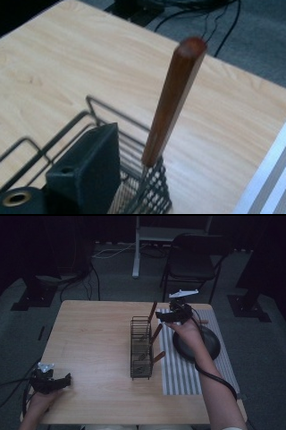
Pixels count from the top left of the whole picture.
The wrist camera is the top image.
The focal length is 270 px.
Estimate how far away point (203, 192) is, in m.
0.30
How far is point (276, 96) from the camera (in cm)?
38.0
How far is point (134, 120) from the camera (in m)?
0.34
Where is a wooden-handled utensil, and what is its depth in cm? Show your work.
Location: (172, 101)
Opposite edges: (159, 97), (182, 107)
Span in the image = sqrt((182 - 159)**2 + (107 - 97)**2) = 25 px
Physical span ~ 1.3 cm
Depth = focal length * physical span / span in the image = 270 * 1.3 / 25 = 14.0 cm
